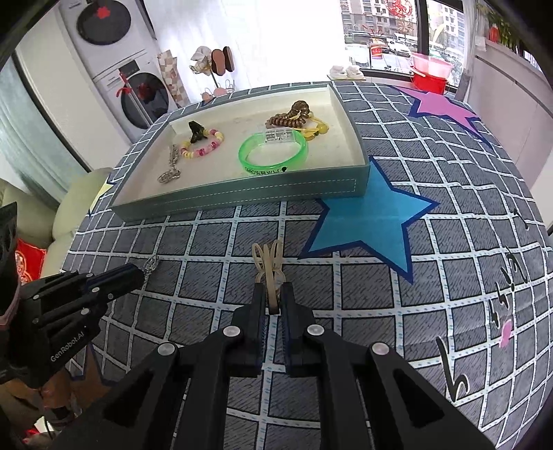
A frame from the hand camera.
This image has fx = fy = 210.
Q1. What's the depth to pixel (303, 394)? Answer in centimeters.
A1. 10.6 cm

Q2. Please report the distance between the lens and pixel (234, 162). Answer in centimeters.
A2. 23.3 cm

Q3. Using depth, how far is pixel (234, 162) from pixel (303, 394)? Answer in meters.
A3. 0.233 m

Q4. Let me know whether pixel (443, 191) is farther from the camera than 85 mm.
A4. yes

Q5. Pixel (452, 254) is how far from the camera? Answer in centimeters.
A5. 12.5 cm

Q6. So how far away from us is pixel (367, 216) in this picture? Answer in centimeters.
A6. 16.4 cm

